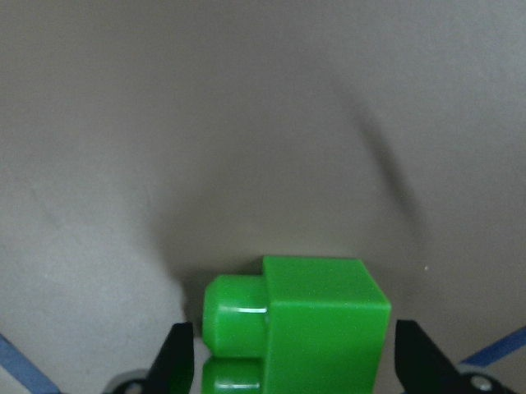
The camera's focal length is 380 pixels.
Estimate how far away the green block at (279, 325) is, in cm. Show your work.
True span ≈ 5.8 cm
Endpoints: (203, 325), (386, 325)
Span in pixels = 386 - 203 = 183 px
Depth = focal length · true span / span in pixels = 380 · 5.8 / 183 = 12.0 cm
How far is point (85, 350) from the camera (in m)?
0.149
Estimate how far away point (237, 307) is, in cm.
12.0
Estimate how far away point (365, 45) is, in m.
0.122
